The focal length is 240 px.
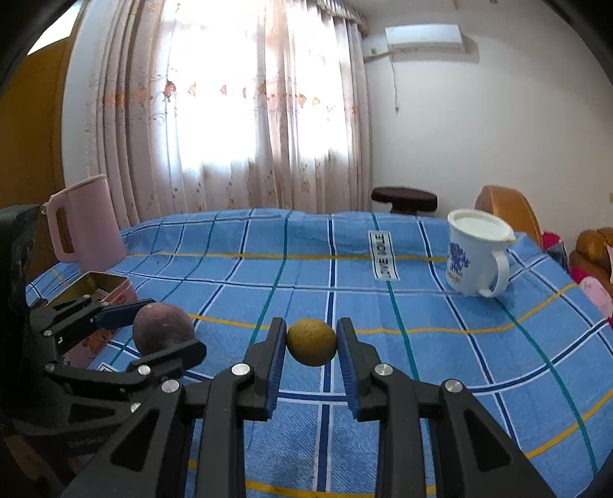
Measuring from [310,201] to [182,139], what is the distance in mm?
1072

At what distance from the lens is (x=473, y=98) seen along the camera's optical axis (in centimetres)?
138.5

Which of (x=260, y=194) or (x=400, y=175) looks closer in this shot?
(x=260, y=194)

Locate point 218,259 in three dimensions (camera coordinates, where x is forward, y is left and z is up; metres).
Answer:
(0.392, 0.158, 0.007)

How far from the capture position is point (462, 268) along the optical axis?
260mm

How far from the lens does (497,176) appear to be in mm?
1575

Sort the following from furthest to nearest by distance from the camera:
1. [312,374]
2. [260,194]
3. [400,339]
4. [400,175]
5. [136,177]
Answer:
[400,175] → [260,194] → [136,177] → [400,339] → [312,374]

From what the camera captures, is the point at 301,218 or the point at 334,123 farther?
the point at 334,123

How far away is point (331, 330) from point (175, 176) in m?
1.20

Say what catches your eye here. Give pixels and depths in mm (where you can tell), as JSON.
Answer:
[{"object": "white mug", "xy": [477, 253], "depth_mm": 235}, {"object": "pink jug", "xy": [86, 226]}, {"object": "small yellow-green fruit", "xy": [311, 341], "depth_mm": 112}, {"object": "purple fruit", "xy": [161, 326], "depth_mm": 134}]

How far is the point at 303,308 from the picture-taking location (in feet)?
0.89

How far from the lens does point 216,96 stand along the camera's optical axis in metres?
1.00

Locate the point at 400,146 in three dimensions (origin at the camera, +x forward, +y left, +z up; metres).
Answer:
(2.091, -0.944, 1.210)

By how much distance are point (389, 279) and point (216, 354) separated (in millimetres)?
245

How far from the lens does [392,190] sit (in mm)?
2003

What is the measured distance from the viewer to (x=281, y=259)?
14.84 inches

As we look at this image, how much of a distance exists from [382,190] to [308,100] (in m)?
1.02

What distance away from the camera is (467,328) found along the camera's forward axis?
0.21 metres
